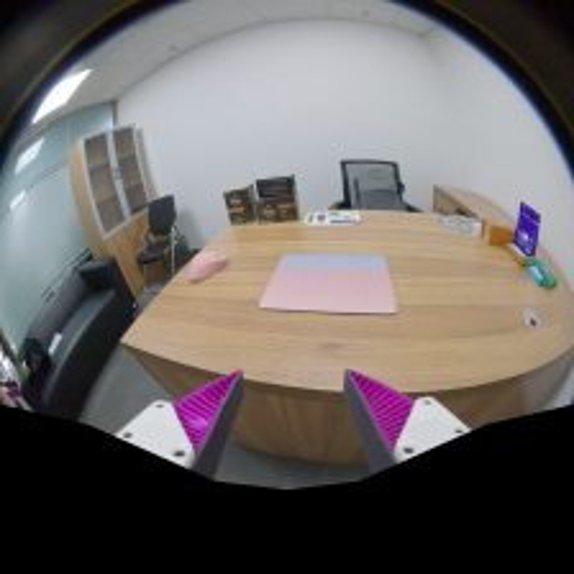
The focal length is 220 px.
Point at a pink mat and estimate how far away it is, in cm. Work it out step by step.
Pixel: (331, 285)
Opposite edges: (270, 284), (390, 284)
Span in pixels = 390 - 270 = 120 px
True span ~ 25.8 cm
Depth = focal length * true span / span in pixels = 220 * 25.8 / 120 = 47.3 cm
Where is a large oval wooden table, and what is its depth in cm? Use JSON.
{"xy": [360, 334], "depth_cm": 34.3}
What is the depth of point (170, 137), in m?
1.726
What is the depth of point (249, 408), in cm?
40.0
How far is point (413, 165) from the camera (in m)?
1.508
